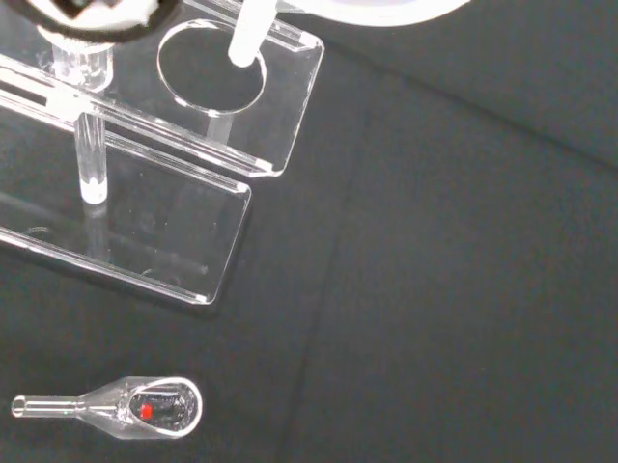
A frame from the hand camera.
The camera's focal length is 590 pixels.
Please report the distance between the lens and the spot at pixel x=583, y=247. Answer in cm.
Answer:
It's roughly 53.1 cm from the lens.
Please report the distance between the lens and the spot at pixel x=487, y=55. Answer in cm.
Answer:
It's roughly 58.0 cm from the lens.
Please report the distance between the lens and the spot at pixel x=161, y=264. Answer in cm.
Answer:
It's roughly 40.7 cm from the lens.
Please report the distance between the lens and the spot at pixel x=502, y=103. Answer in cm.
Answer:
It's roughly 56.3 cm from the lens.
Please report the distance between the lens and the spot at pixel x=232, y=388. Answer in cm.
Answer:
It's roughly 39.3 cm from the lens.
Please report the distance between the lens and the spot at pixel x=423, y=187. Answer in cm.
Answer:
It's roughly 50.0 cm from the lens.
